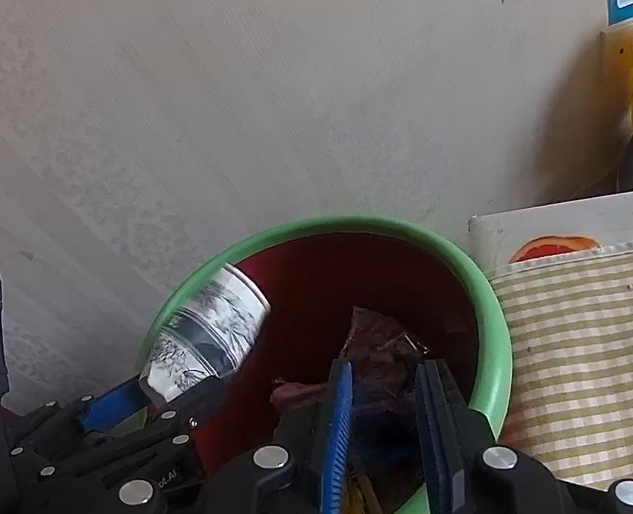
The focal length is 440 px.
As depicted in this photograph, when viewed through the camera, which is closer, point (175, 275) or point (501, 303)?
point (501, 303)

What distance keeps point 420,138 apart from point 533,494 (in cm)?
48.4

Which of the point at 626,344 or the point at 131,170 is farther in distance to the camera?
the point at 131,170

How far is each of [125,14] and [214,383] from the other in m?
0.302

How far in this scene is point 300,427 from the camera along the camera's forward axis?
0.091m

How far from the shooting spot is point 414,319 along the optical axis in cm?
34.2

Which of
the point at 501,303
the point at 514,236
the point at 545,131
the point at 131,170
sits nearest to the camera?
the point at 501,303

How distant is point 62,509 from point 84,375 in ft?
1.706

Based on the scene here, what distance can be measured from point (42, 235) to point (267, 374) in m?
0.282

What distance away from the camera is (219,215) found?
47.4 centimetres

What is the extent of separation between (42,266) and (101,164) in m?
0.145

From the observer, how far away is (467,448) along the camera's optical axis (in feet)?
0.250

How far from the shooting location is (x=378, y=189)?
52.7 cm

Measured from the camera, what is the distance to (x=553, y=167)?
0.610m

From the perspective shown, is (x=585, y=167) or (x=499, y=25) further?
(x=585, y=167)

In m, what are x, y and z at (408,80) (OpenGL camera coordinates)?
(0.095, 0.192, -0.440)

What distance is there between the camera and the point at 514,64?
18.23 inches

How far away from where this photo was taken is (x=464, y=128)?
0.508m

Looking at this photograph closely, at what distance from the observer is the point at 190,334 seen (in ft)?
0.738

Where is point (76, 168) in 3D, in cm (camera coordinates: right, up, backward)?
(-23.7, 8.6, -37.5)

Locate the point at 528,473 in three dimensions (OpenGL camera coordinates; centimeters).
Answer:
(3.7, -3.9, -6.4)

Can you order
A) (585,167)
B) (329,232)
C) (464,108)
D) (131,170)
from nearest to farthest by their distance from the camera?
(329,232) < (131,170) < (464,108) < (585,167)

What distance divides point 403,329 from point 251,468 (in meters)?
0.295
